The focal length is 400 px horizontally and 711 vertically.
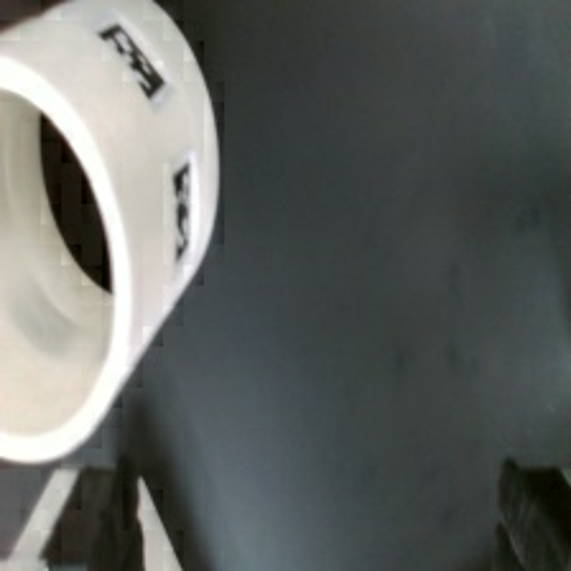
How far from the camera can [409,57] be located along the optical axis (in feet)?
0.652

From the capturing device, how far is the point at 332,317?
21.9 cm

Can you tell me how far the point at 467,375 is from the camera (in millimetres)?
231

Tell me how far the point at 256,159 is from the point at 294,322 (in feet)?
0.175

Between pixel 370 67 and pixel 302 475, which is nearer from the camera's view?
pixel 370 67

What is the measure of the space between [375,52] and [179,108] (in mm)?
98

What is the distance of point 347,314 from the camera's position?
219mm

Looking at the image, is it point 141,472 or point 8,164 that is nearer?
point 8,164

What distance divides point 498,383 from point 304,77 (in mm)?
148

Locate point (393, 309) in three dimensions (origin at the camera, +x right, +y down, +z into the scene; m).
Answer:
(0.057, 0.009, 0.221)

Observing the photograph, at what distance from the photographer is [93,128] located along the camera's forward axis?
0.102 metres

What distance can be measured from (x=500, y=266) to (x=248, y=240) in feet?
0.451

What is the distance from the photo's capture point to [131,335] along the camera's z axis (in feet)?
0.361

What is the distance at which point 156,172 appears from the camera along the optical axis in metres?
0.127

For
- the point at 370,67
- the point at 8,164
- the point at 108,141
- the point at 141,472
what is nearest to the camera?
the point at 108,141

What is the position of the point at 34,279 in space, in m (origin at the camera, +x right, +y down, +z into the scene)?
(-0.102, 0.000, 0.162)

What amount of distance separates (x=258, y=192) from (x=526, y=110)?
0.139 m

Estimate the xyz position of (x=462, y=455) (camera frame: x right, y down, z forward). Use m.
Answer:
(0.103, 0.058, 0.240)

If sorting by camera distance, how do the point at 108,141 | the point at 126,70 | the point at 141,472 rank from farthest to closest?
the point at 141,472
the point at 126,70
the point at 108,141

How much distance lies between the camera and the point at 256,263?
211 millimetres

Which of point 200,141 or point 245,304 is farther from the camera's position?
point 245,304

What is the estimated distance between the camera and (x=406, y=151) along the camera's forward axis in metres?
0.206

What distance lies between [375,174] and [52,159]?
0.521 feet
